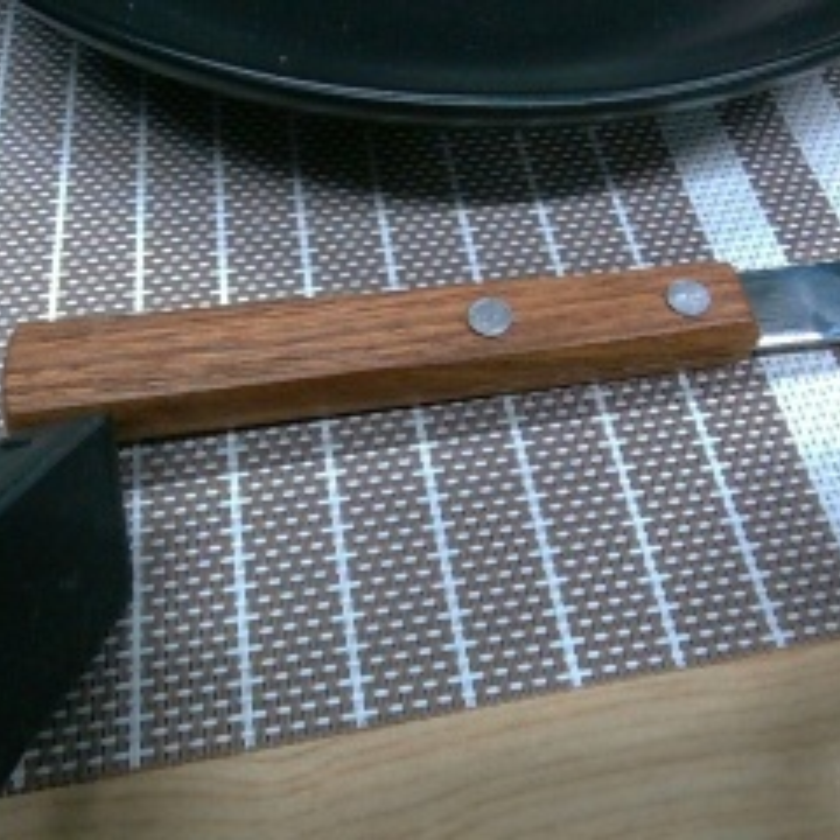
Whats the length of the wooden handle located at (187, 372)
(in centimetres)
I make the wooden handle located at (187, 372) about 9.6 centimetres.
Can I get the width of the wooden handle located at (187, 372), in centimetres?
That'd be about 1.5 centimetres.
